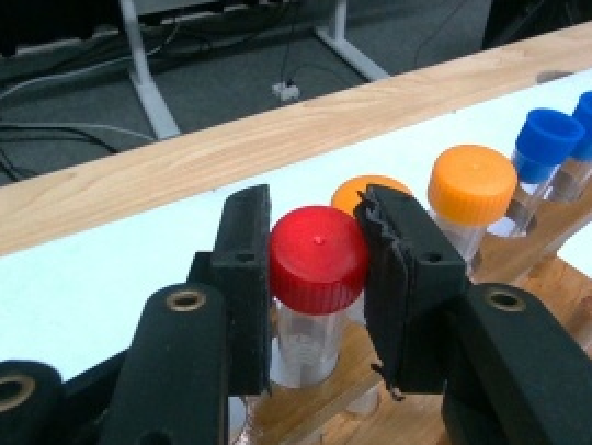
Compared with the red cap @ (319, 253), the wooden rack @ (393, 441) is, in distance from the camera, farther.
To place the orange cap @ (474, 178) at the red cap @ (319, 253), the robot would have to move it horizontally to the left in the image.
the wooden rack @ (393, 441) is the destination; in depth from the camera, the orange cap @ (474, 178) goes farther
